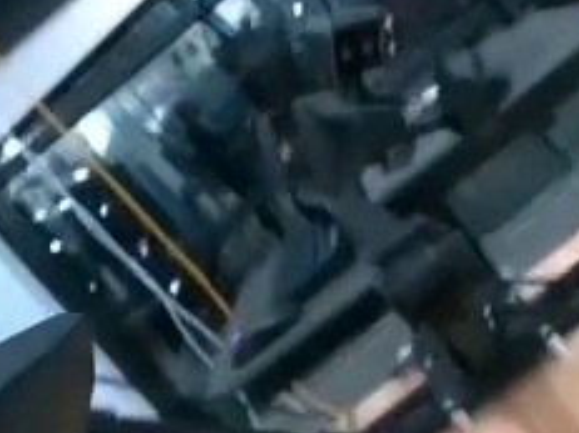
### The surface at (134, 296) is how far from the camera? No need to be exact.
approximately 420 cm

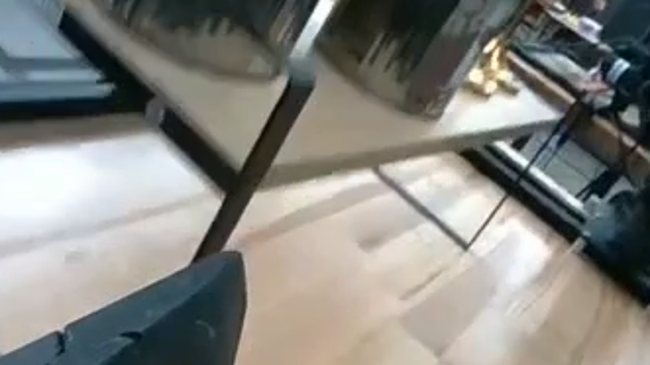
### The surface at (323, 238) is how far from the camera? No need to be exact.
approximately 48 cm

